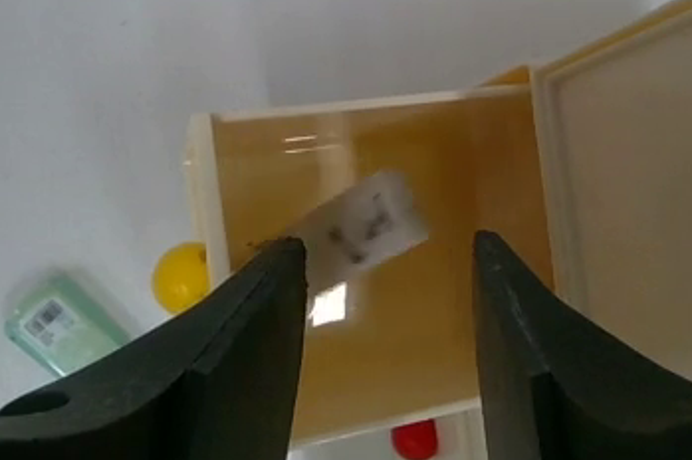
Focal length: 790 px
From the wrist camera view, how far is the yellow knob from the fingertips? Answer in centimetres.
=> 7.0 cm
